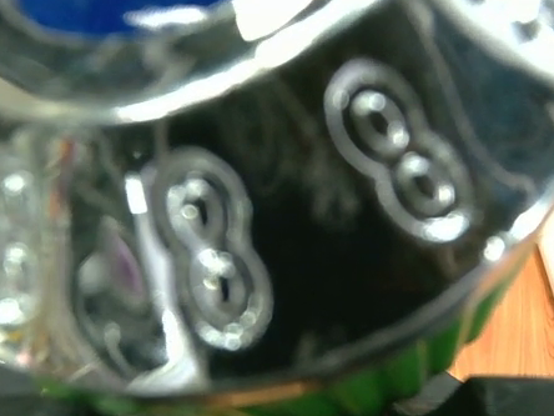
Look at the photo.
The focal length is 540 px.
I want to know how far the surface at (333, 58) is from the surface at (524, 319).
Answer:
47.0 centimetres.
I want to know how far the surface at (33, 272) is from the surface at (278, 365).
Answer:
2.8 centimetres.
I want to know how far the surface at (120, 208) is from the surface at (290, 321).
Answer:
2.2 centimetres.
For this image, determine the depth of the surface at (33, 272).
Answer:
5.8 centimetres.
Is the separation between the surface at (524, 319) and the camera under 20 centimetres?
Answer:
No.
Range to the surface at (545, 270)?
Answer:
48.1 centimetres.
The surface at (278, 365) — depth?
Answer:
5.4 centimetres.
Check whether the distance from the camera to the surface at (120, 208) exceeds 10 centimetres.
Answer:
No.
